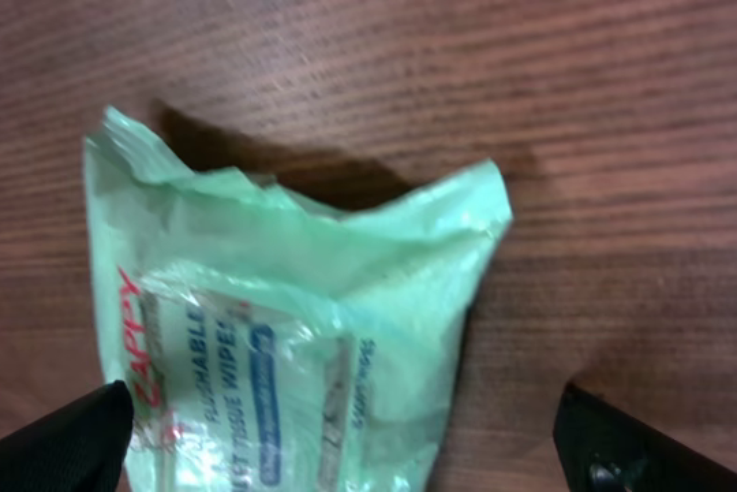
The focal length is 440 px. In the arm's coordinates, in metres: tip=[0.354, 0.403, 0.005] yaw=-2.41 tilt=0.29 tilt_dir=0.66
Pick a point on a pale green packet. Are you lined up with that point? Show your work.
Pale green packet: at (283, 302)
Going straight down, the gripper lands at: (343, 407)
Offset right in the picture ≈ -0.009 m
Offset up in the picture ≈ 0.029 m
Picture right, in the arm's axes = (cos(yaw), sin(yaw)) = (cos(-2.41), sin(-2.41)) = (-0.744, -0.668)
Picture up, in the arm's axes = (-sin(yaw), cos(yaw)) = (0.668, -0.744)
Move = offset right · picture right + offset up · picture up = -0.009 · (-0.744, -0.668) + 0.029 · (0.668, -0.744) = (0.026, -0.016) m
New position = tip + move = (0.354, 0.403) + (0.026, -0.016) = (0.380, 0.387) m
Length of the move = √(0.026² + (-0.016)²) = 0.031 m
Lined up (within 0.02 m)? 0.031 ≥ 0.02, so no
